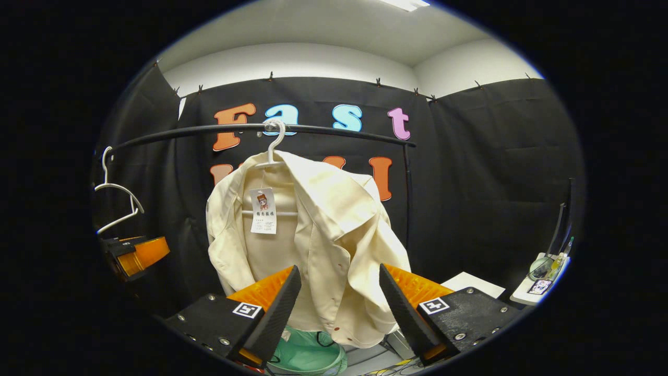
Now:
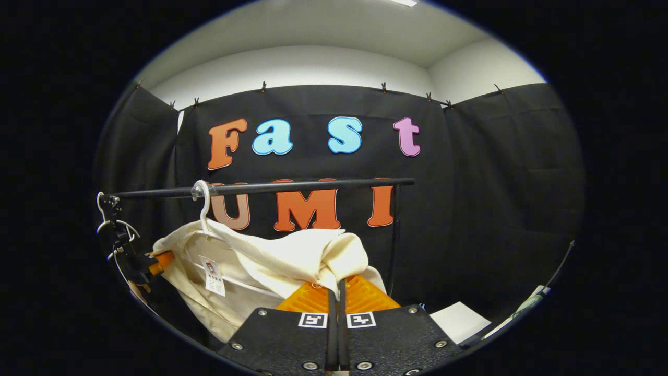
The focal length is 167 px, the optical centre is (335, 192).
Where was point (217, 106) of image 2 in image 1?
[223, 92]
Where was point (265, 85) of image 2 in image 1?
[272, 75]
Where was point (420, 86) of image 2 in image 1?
[408, 83]
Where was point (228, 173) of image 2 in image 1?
[235, 153]
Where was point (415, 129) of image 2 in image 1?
[405, 118]
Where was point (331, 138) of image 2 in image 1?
[335, 121]
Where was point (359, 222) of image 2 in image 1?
hidden
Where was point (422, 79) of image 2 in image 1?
[409, 76]
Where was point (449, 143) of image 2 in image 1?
[434, 131]
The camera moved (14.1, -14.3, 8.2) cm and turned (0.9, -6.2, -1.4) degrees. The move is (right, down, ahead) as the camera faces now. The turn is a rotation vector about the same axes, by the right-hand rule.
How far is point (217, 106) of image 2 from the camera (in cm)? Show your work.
In image 1: (223, 92)
Lens distortion: too large to triangulate
Depth by eye ≈ 77.8 cm
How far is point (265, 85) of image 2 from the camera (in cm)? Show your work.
In image 1: (272, 75)
Lens distortion: too large to triangulate
Depth by eye ≈ 84.1 cm
